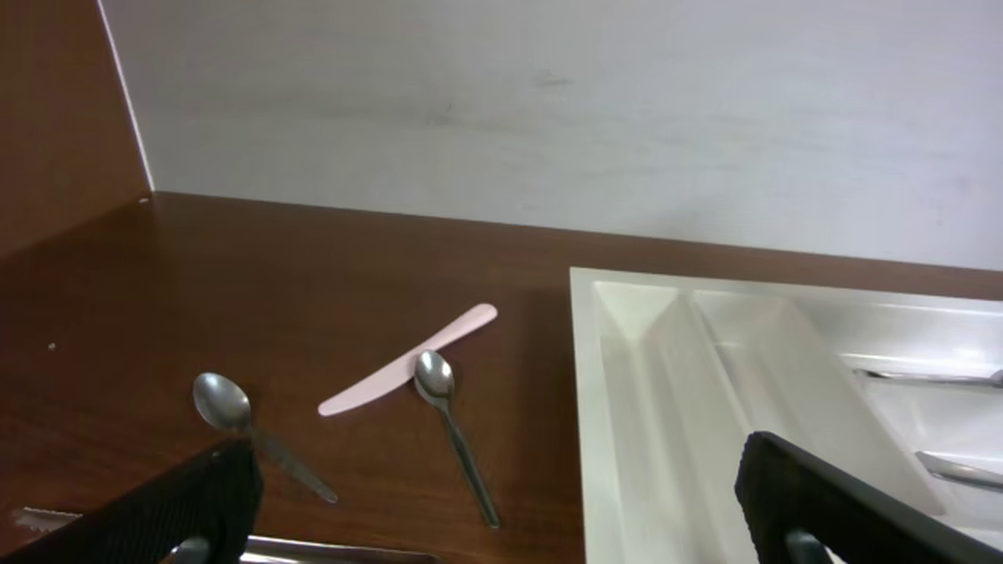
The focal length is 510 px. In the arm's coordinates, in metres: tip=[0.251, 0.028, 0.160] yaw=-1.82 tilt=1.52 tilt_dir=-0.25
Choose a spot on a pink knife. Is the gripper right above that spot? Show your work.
Pink knife: at (392, 376)
Going straight down, the gripper lands: below the picture
Error right in the picture ≈ -0.071 m
Error up in the picture ≈ 0.222 m
Picture right, in the arm's axes = (cos(yaw), sin(yaw)) = (cos(-1.82), sin(-1.82)) = (-0.247, -0.969)
Picture up, in the arm's axes = (-sin(yaw), cos(yaw)) = (0.969, -0.247)
Move = error right × picture right + error up × picture up = -0.071 × (-0.247, -0.969) + 0.222 × (0.969, -0.247) = (0.233, 0.014) m
Goal = tip + move = (0.251, 0.028) + (0.233, 0.014) = (0.484, 0.042) m
Length of the move = √(0.233² + 0.014²) = 0.233 m
Lined up (within 0.02 m)? 0.233 ≥ 0.02, so no
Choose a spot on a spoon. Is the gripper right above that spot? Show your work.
Spoon: at (433, 373)
Going straight down, the gripper lands: below the picture
Error right in the picture ≈ -0.039 m
Error up in the picture ≈ 0.208 m
Picture right, in the arm's axes = (cos(yaw), sin(yaw)) = (cos(-1.82), sin(-1.82)) = (-0.247, -0.969)
Picture up, in the arm's axes = (-sin(yaw), cos(yaw)) = (0.969, -0.247)
Move = error right × picture right + error up × picture up = -0.039 × (-0.247, -0.969) + 0.208 × (0.969, -0.247) = (0.211, -0.014) m
Goal = tip + move = (0.251, 0.028) + (0.211, -0.014) = (0.462, 0.014) m
Length of the move = √(0.211² + (-0.014)²) = 0.211 m
Lined up (within 0.02 m)? 0.211 ≥ 0.02, so no
